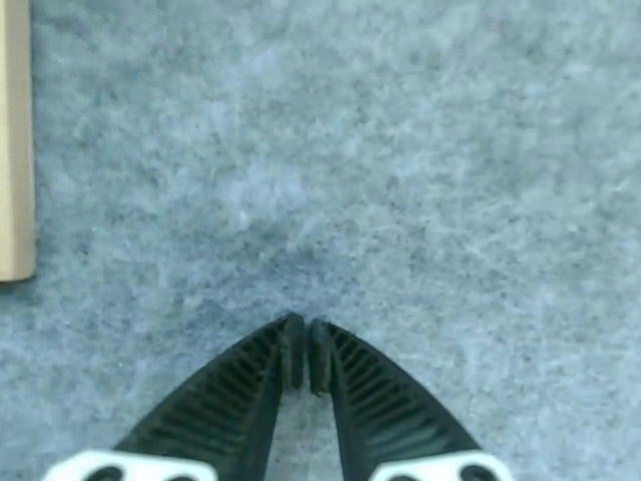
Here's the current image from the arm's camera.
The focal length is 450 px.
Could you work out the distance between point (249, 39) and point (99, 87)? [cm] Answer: Roughly 3.8 centimetres
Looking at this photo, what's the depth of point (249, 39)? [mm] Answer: Roughly 108 millimetres
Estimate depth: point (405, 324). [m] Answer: Roughly 0.117 metres
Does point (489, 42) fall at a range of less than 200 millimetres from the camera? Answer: Yes
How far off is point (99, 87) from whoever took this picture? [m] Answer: Roughly 0.110 metres
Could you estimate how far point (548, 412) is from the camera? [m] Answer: Roughly 0.121 metres
